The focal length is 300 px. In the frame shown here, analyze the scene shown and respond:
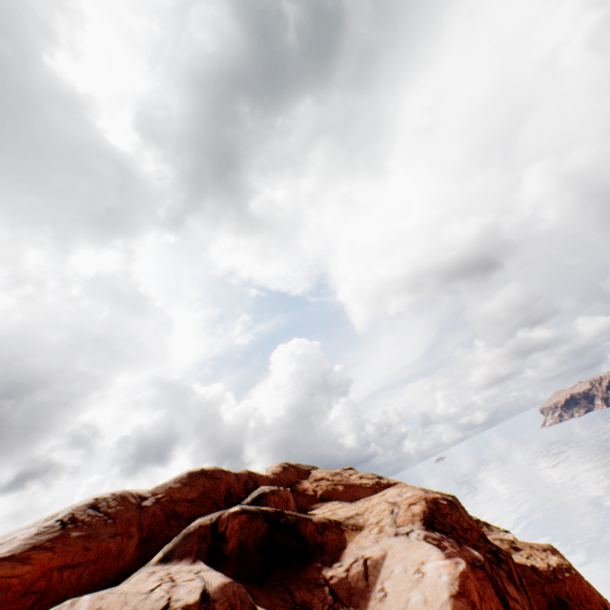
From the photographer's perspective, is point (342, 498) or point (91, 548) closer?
point (91, 548)

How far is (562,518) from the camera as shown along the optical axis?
70.7 m

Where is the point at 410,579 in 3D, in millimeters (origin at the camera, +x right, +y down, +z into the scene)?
(5120, 13322, 14828)

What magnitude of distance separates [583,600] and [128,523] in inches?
1210

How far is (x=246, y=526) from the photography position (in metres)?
18.5

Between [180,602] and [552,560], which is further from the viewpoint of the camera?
[552,560]

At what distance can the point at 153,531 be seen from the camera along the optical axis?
20375mm

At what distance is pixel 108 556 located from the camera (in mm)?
18250

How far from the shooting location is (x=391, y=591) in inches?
584

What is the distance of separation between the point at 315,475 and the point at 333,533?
15.7m

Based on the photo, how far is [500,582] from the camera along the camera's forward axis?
16.2 metres

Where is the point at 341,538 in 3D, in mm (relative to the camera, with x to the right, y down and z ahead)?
(2367, 15092, 19672)

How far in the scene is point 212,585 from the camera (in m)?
13.5

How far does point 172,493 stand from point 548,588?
2706 centimetres

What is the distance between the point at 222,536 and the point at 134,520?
6.94 meters

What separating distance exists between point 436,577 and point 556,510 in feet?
304

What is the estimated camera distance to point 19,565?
15.5 meters

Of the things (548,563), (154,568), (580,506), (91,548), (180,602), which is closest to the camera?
(180,602)

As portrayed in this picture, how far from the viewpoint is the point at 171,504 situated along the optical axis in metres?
21.9

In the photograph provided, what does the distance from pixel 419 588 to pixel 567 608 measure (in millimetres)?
14789

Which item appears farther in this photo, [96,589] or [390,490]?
[390,490]

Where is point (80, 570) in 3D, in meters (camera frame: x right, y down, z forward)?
(-12.51, 14.80, 17.00)

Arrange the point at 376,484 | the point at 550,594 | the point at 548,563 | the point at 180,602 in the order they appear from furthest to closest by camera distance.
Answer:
1. the point at 376,484
2. the point at 548,563
3. the point at 550,594
4. the point at 180,602
